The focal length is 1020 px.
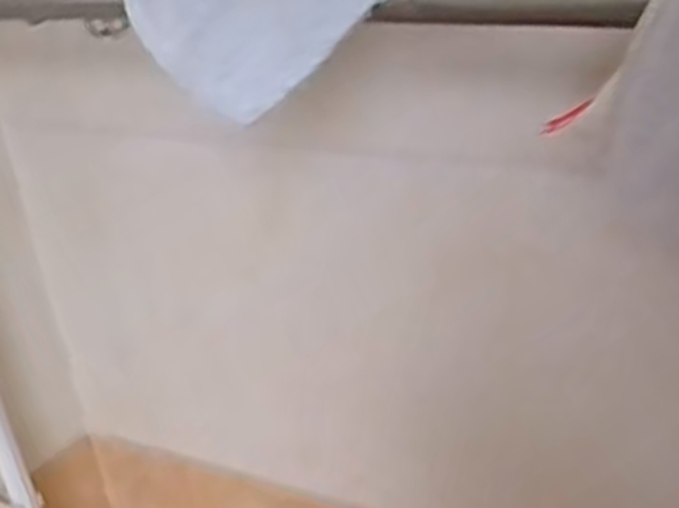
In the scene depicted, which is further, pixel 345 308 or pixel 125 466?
pixel 125 466

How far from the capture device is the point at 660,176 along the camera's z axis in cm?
42.7

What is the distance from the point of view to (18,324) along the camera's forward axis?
0.966 meters

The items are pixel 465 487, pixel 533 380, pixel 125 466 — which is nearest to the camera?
pixel 533 380

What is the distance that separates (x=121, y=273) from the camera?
89.9 centimetres

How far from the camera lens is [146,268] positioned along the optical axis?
875mm

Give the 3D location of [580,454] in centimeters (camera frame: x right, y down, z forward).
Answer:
(16.3, 13.5, 67.1)

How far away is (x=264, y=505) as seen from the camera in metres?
0.906

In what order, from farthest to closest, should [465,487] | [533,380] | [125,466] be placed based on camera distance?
[125,466] → [465,487] → [533,380]

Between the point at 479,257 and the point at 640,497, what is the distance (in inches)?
7.53

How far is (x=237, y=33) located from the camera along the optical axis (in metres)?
0.493

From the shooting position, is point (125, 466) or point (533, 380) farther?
point (125, 466)

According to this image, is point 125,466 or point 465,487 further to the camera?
point 125,466

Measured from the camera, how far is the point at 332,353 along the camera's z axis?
780 millimetres

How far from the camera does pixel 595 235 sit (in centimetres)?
59.2

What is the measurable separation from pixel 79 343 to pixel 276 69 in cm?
54.2

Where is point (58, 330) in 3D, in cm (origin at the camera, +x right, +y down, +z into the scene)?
(-25.7, 7.2, 95.8)

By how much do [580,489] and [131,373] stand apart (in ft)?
1.437

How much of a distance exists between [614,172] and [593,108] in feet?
0.096

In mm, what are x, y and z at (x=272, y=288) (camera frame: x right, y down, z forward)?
(-51, 27, 792)

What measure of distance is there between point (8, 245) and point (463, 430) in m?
0.455

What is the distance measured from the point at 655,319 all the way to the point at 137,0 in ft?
1.100

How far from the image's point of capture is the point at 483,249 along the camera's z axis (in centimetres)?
66.1
